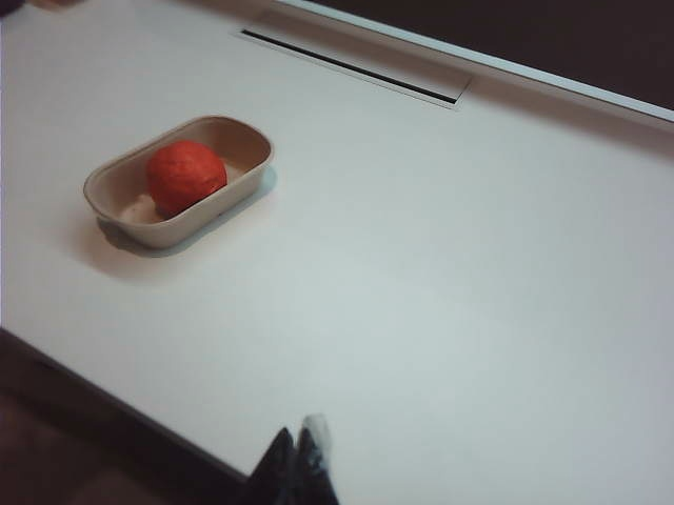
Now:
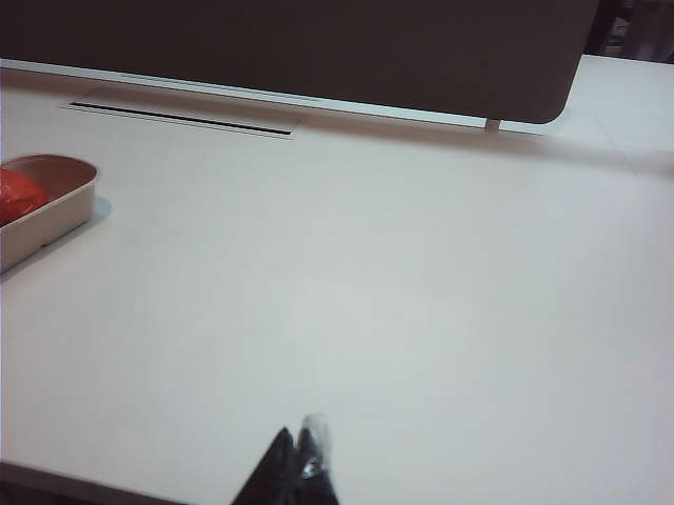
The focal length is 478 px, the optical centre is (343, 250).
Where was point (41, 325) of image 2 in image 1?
[216, 305]
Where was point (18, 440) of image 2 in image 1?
[196, 423]
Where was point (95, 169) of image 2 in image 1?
[269, 145]
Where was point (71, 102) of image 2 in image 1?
[242, 29]
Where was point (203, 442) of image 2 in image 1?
[343, 468]
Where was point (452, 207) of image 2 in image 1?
[623, 238]
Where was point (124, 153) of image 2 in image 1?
[290, 107]
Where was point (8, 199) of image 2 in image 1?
[200, 180]
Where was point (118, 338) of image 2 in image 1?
[278, 335]
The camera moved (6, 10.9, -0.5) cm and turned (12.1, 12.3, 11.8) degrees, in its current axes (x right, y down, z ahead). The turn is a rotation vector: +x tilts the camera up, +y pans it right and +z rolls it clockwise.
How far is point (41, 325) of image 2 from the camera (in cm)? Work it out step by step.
In image 1: (216, 305)
Lens distortion: small
With the camera's turn undone = (216, 305) rotated by (-12.1, -12.3, -11.8) degrees = (115, 462)
Parallax in y = 462 - 325 = 137 px
Pixels from centre = 462 - 250 = 212 px
Depth = (focal length × move down - pixels from centre × move ahead) / parallax = (478 × 10.9 - 212 × (-0.5)) / 137 = (5210.2 - (-106)) / 137 = 5316.2 / 137 = 38.8 cm
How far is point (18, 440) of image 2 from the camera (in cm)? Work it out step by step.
In image 1: (196, 423)
Lens distortion: small
With the camera's turn undone = (196, 423) rotated by (-12.1, -12.3, -11.8) degrees = (108, 618)
Parallax in y = 618 - 440 = 178 px
Pixels from centre = 618 - 250 = 368 px
Depth = (focal length × move down - pixels from centre × move ahead) / parallax = (478 × 10.9 - 368 × (-0.5)) / 178 = (5210.2 - (-184)) / 178 = 5394.2 / 178 = 30.3 cm
